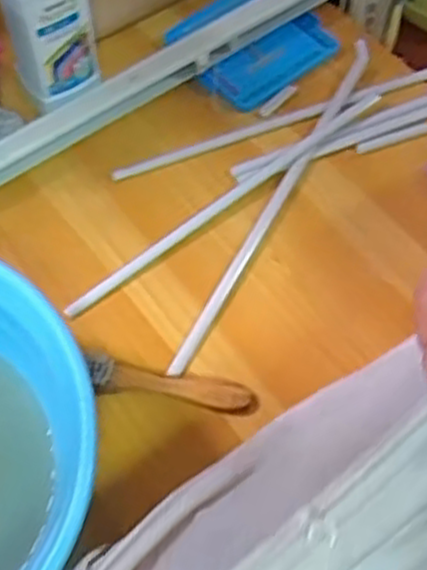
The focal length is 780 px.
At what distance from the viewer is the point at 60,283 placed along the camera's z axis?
76.1 centimetres

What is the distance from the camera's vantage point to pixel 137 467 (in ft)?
2.217

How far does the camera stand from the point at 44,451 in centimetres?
67.5

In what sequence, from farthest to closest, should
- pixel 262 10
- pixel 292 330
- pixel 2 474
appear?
pixel 262 10 → pixel 292 330 → pixel 2 474

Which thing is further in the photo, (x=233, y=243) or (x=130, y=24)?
(x=130, y=24)

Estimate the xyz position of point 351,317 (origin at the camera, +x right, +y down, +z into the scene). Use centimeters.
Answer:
(12.9, 3.1, 75.5)

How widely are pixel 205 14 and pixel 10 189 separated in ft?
1.013

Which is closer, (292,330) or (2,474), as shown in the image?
(2,474)

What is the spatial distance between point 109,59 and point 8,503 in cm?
53.9

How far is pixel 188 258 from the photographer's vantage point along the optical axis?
76.1 cm

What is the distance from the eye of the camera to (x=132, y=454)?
0.680 meters

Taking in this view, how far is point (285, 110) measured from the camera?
861 millimetres

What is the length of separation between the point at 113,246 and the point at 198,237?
8.5cm

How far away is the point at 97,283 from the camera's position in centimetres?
75.6

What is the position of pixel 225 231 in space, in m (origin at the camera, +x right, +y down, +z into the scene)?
(0.011, -0.053, 0.776)

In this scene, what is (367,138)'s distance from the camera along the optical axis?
2.777 ft

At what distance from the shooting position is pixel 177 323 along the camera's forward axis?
0.741m

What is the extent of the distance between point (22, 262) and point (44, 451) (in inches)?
7.88

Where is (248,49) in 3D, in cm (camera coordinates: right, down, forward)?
(3.8, -26.5, 88.2)

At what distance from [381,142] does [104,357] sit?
381 mm

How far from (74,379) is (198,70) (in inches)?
16.49

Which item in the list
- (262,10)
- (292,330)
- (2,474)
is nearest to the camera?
(2,474)

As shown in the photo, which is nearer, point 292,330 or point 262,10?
point 292,330
